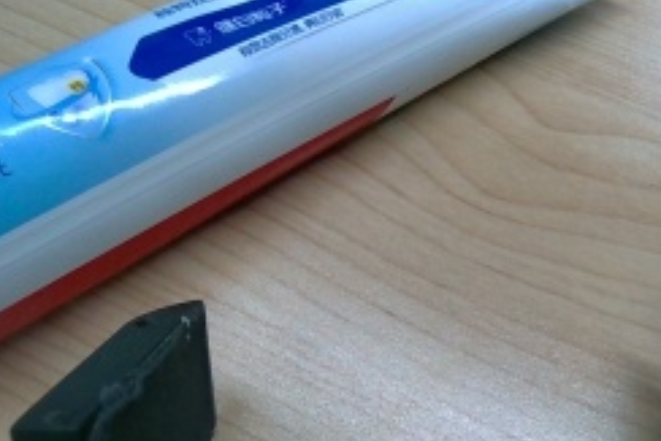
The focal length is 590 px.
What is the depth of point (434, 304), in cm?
11.5
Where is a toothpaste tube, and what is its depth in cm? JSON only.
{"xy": [12, 193], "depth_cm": 9.1}
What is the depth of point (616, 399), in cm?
10.5
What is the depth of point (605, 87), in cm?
14.2
